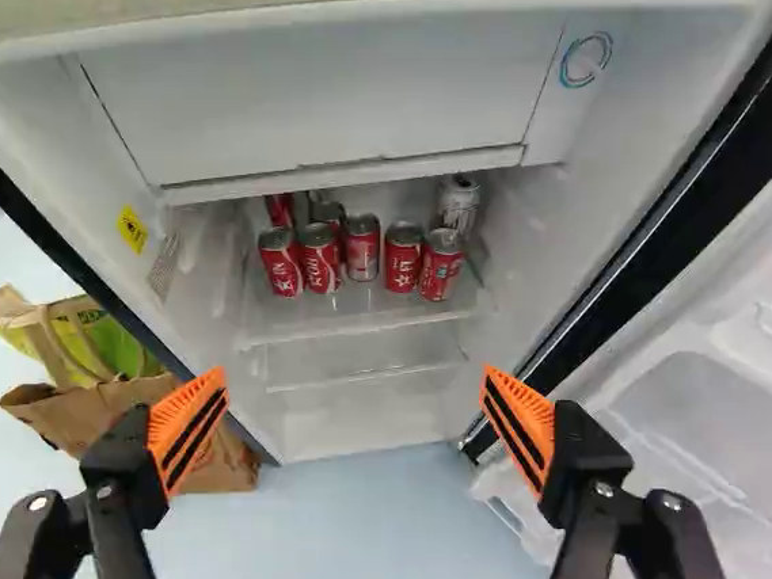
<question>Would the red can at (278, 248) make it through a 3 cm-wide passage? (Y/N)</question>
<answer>N</answer>
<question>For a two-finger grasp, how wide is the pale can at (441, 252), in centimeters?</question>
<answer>Looks like 5.2 cm.</answer>
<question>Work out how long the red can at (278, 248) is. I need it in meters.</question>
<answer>Roughly 0.110 m at its longest.</answer>
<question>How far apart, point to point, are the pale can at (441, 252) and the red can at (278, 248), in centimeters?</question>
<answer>I'd say 22.2 cm.</answer>
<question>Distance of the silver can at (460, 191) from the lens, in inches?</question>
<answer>Roughly 16.9 in.</answer>
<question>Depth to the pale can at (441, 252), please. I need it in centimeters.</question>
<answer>Looks like 43.4 cm.</answer>
